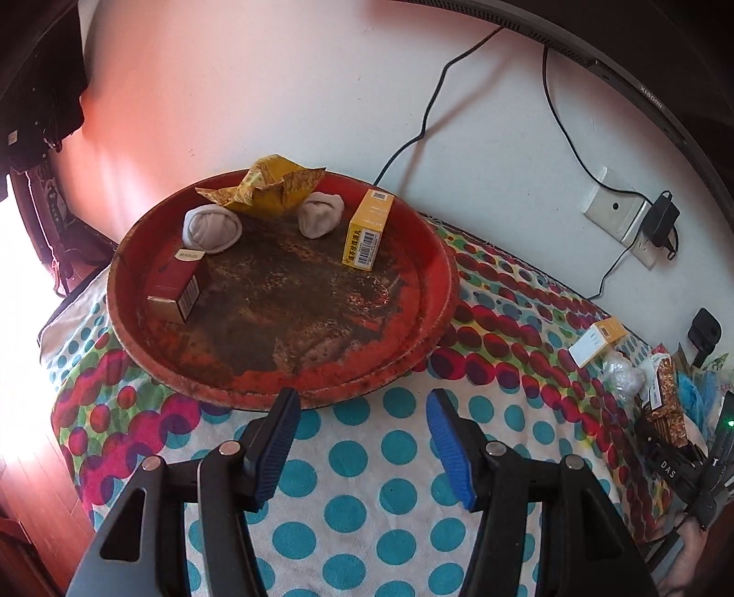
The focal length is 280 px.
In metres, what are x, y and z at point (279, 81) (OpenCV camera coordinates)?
(-0.132, -0.371, 0.316)

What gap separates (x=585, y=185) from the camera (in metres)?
0.267

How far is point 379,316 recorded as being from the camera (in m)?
0.242

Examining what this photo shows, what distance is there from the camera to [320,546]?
12.1cm

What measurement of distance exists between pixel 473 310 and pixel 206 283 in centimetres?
25.9

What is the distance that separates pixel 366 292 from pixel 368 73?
0.311 m

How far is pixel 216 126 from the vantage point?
0.398 metres

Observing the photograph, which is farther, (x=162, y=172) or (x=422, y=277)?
(x=162, y=172)

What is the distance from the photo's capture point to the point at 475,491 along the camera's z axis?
6.1 cm

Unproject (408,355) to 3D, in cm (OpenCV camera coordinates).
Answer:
(2.8, 2.4, 17.5)

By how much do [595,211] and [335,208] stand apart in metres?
0.360

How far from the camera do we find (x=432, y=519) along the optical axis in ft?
0.464

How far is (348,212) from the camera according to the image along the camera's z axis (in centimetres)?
34.4

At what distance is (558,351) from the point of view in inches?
10.42

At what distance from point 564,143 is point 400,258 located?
0.280 metres

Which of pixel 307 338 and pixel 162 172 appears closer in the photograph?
pixel 307 338

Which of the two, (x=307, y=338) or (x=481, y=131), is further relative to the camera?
(x=481, y=131)

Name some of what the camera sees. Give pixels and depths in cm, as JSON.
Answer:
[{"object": "rolled pale sock", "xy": [211, 228], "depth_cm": 22.4}, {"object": "spotted cloth", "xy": [367, 505], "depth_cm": 14.3}, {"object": "upright yellow box", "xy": [369, 230], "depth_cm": 24.3}, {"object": "dark red box", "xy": [177, 287], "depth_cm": 18.1}, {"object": "crumpled yellow packet", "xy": [271, 186], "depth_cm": 21.6}]
